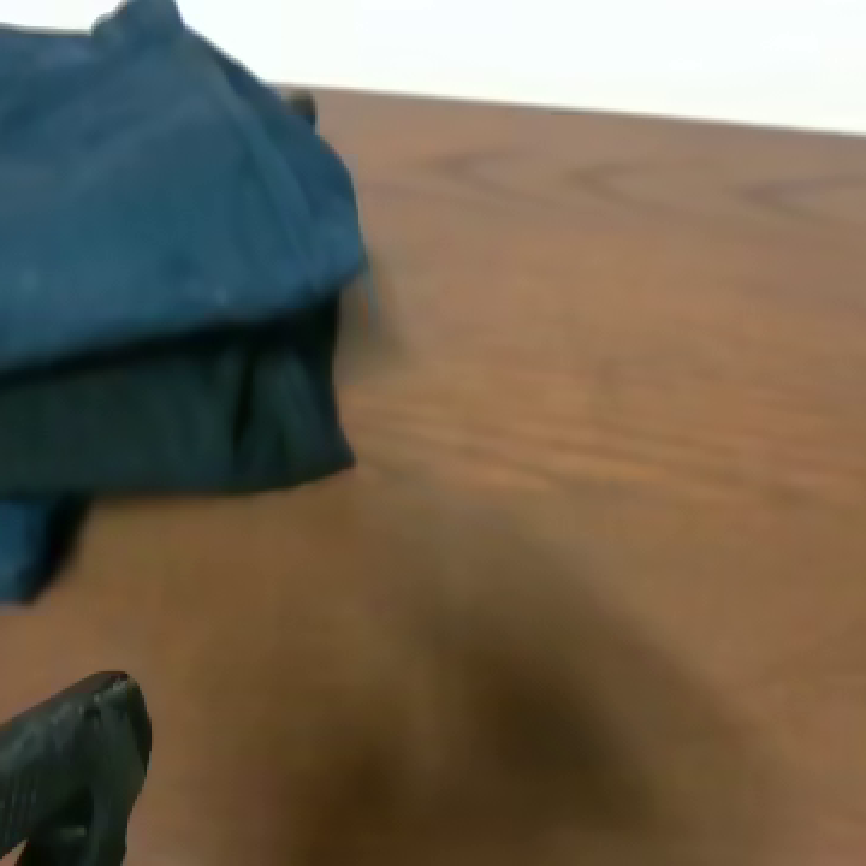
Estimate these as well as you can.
vertical offset, wrist-cam image, gripper line to the fabric @ x=34, y=200
[1] up by 3.0 cm
[2] down by 3.0 cm
[1] up by 3.0 cm
Along the approach direction, how far must the gripper still advance to reach the black garment @ x=200, y=412?
[1] 4.5 cm
[2] 17.6 cm
[3] 2.2 cm
[4] 8.9 cm
[2] 17.6 cm
Does reaching the fabric @ x=34, y=200 mean moving the hand left or right?
[1] left
[2] right
[1] left
How should I move, left or right, to get my gripper in line with the black garment @ x=200, y=412?
[1] right
[2] left
[2] left
Suppose you drive the end effector forward by 30 cm. Would you still come up short of the fabric @ x=34, y=200?
[1] Yes
[2] No
[2] No
